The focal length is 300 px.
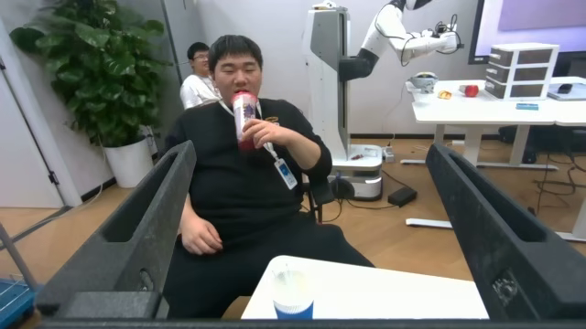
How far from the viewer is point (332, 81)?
76.01 inches

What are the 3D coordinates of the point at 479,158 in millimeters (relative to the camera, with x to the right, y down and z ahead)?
(1738, -43, 2665)

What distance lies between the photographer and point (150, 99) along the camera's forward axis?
100.86 inches

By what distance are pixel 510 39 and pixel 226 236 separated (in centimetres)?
274.8

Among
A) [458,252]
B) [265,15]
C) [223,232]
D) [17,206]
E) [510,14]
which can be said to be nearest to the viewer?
[223,232]

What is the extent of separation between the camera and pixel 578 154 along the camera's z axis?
2.550m

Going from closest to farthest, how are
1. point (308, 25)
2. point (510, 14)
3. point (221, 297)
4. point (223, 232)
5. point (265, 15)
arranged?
point (221, 297) < point (223, 232) < point (308, 25) < point (510, 14) < point (265, 15)

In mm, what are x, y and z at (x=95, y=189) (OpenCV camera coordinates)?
(-1734, 238, 2642)

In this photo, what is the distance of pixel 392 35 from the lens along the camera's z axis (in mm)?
1559

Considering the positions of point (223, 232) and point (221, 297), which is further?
point (223, 232)

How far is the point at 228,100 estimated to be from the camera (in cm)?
110.3

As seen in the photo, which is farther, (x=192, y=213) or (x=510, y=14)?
(x=510, y=14)

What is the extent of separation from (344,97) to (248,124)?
4.103 feet

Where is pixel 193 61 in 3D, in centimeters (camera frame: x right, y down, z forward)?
(-79.5, -85.7, 248.0)

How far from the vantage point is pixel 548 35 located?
7.499ft

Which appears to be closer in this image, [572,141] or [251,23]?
[572,141]

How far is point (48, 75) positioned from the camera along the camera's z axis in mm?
2248

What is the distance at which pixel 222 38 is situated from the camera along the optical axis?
42.89 inches

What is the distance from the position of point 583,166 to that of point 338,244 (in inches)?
105.35

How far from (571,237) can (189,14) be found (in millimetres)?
3650

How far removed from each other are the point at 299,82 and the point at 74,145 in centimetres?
229.8

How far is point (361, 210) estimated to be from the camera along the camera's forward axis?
206.8 centimetres

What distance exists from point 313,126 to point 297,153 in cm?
115.8
